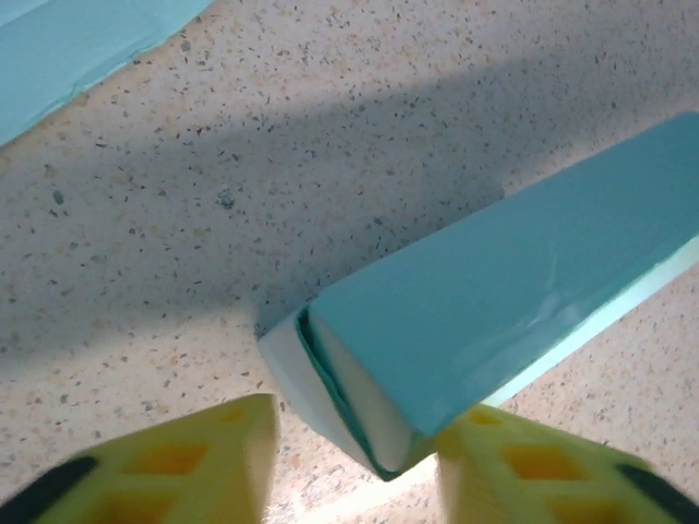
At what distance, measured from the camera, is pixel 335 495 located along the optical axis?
0.188 meters

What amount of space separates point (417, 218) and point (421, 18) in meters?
0.113

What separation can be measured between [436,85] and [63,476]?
0.230 meters

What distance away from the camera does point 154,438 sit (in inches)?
2.78

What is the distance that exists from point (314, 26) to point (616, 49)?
0.691 feet

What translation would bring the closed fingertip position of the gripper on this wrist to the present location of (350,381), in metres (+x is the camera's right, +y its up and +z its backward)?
(-0.001, 0.009, 0.002)

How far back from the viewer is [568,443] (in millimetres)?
69

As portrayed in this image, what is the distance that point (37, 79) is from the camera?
0.165 meters

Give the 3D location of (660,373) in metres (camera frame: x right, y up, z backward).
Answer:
(0.193, -0.070, -0.261)

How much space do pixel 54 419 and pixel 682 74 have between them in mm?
423

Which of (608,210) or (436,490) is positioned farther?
(436,490)

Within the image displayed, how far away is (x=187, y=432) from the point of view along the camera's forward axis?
0.072 meters

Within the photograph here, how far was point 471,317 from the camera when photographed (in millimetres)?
89

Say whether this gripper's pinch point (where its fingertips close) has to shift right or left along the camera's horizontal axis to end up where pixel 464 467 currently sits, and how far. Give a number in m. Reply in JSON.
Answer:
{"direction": "right", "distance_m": 0.018}

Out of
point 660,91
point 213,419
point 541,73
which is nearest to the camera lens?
point 213,419

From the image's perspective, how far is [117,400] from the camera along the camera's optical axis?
0.165 meters

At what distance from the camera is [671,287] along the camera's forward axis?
0.888 feet

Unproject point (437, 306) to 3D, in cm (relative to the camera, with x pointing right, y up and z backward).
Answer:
(1.9, -1.0, -9.1)

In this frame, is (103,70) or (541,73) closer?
(103,70)

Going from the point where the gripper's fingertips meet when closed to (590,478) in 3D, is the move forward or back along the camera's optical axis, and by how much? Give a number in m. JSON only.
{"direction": "back", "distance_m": 0.033}

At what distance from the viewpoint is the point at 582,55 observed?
0.270 meters

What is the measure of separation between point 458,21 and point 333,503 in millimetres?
260

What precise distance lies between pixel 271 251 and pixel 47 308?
89 mm

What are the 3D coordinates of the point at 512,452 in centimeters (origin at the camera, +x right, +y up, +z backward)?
(2.7, -3.2, -7.0)

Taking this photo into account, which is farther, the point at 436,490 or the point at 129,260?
the point at 436,490

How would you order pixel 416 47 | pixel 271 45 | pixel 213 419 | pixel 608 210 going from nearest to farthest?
pixel 213 419 < pixel 608 210 < pixel 271 45 < pixel 416 47

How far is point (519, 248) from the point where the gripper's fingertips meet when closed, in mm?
55
